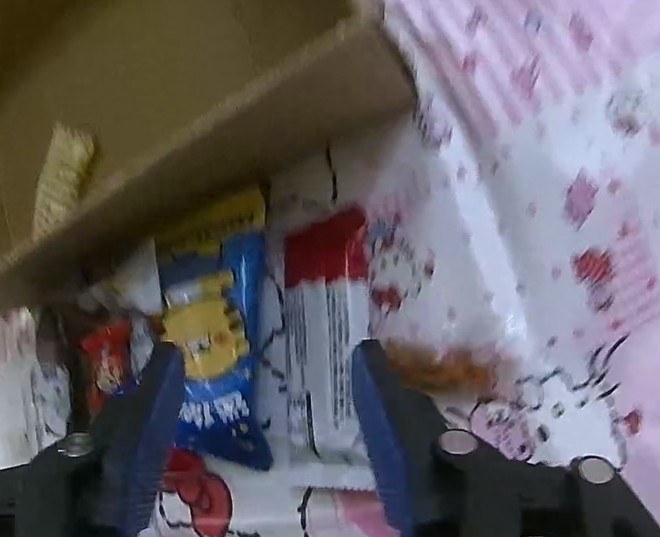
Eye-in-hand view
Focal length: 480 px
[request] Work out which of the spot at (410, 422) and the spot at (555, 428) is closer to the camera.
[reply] the spot at (410, 422)
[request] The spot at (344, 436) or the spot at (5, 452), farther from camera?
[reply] the spot at (5, 452)
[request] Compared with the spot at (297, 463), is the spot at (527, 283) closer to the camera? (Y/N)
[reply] Y
